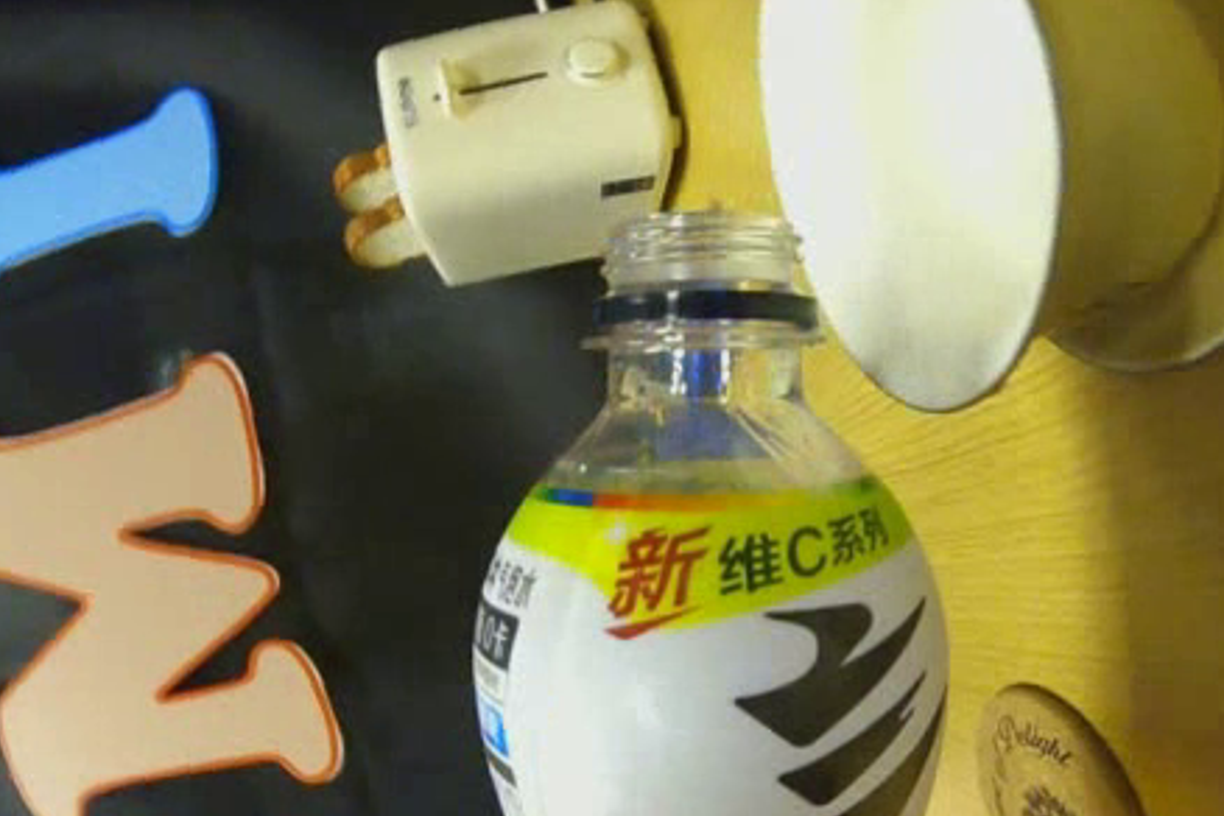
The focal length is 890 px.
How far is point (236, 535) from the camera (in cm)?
61.2
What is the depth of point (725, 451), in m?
0.095
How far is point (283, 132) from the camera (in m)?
0.628
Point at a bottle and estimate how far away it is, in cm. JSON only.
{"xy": [722, 739], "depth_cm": 8.4}
